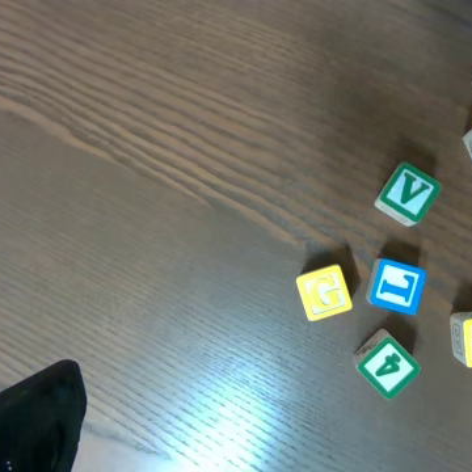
### How far in front of the end effector tip, along its axis, is the blue block at (396, 283)?
6.3 inches

### In order to align with the yellow block at (321, 283), should the arm translate left or right?
Right

### Sideways distance, fingertips to the blue block at (396, 283)?
Right by 2.8 inches

### What forward distance along the gripper's axis separates the fingertips from the yellow block at (321, 283)?
6.4 inches

